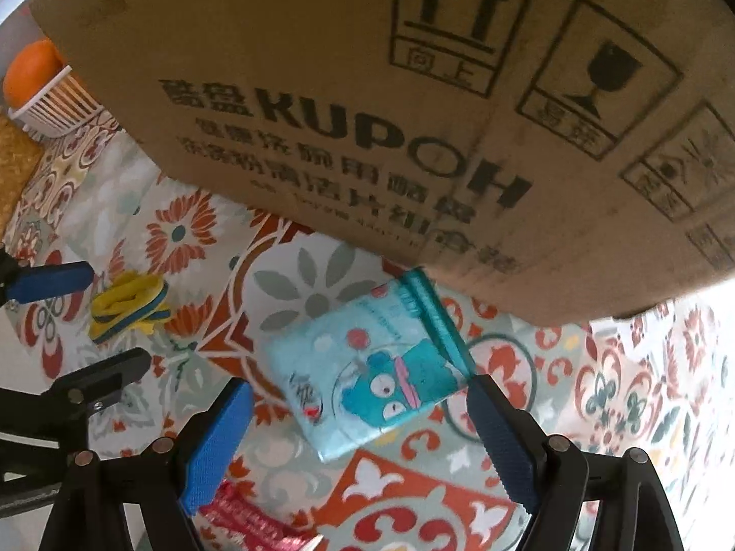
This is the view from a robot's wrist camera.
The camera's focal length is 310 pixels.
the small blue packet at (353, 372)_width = 1.9 in
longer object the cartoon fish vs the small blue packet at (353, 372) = the small blue packet
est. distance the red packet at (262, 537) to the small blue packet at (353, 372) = 3.6 in
